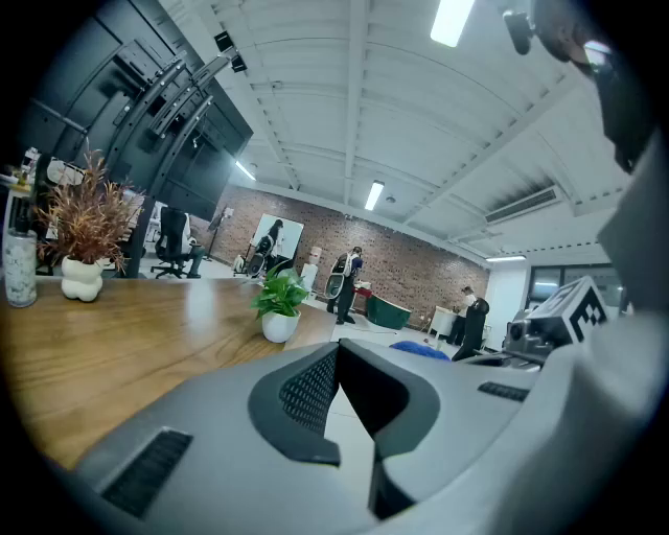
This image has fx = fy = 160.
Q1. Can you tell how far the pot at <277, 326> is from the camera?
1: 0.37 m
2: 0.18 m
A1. 1: 0.37 m

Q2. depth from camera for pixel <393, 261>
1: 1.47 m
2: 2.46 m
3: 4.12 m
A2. 3: 4.12 m

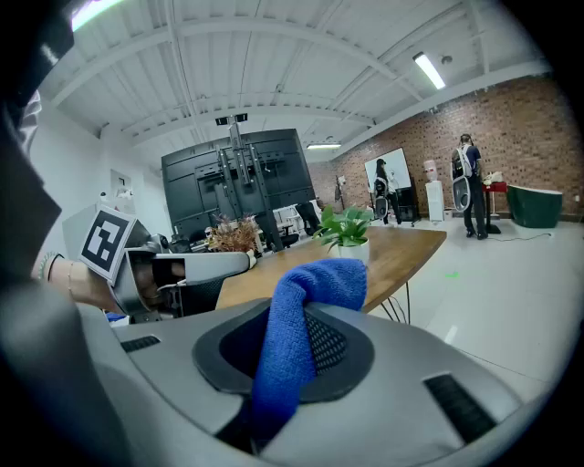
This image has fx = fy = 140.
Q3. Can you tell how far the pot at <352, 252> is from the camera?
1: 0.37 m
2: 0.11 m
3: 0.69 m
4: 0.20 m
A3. 1: 0.37 m

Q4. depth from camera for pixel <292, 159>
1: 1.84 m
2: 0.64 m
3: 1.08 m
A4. 3: 1.08 m

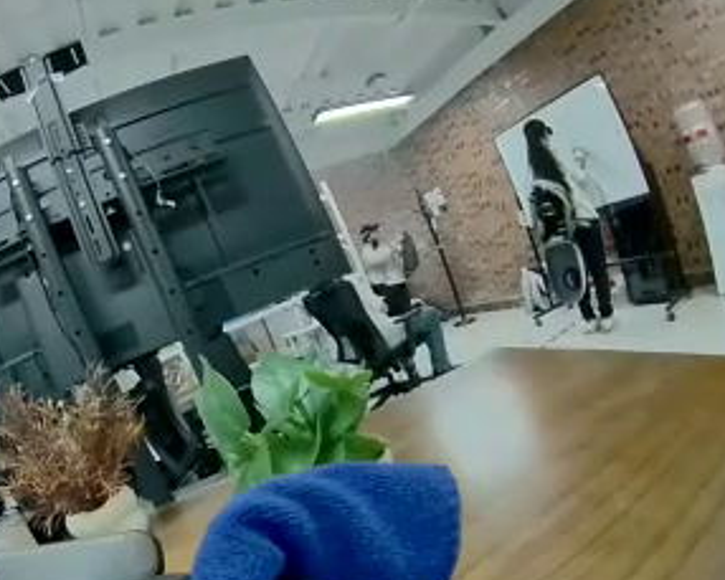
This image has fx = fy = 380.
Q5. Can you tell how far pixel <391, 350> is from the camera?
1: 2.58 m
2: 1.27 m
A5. 1: 2.58 m

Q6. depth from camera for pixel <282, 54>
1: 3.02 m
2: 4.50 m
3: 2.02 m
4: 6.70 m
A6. 1: 3.02 m

